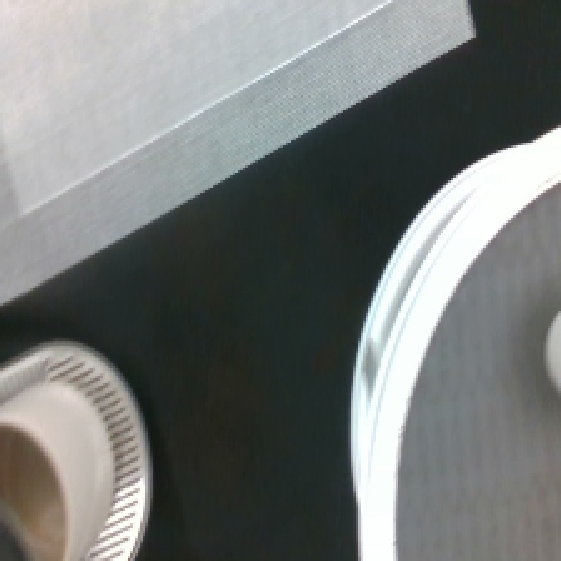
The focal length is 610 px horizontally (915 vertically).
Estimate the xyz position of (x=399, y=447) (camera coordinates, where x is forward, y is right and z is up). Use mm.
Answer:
(347, 62, -62)

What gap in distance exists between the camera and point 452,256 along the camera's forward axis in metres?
0.34

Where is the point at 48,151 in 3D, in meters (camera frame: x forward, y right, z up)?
(0.528, -0.205, 0.074)

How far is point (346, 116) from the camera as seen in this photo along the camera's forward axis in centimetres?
51.8

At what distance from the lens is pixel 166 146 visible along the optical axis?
1.719 ft

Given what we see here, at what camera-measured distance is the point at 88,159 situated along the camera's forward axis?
1.729 ft

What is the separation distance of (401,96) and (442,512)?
252mm

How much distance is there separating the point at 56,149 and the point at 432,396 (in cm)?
35.2

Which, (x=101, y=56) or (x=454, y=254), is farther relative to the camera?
(x=101, y=56)

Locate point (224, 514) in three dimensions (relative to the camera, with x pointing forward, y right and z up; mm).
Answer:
(530, -56, -134)

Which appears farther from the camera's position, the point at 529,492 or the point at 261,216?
the point at 261,216

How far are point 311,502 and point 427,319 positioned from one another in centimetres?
22.3

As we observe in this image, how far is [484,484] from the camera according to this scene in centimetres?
35.1

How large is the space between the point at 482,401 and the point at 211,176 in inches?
10.55

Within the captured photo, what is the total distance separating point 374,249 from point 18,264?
0.30m

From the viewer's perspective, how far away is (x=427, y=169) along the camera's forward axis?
0.52 m

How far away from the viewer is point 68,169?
1.732 ft

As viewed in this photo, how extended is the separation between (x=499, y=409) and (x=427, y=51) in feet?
0.79

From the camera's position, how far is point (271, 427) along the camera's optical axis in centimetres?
52.7

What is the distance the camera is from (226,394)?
52.8 centimetres

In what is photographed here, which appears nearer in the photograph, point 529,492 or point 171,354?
point 529,492
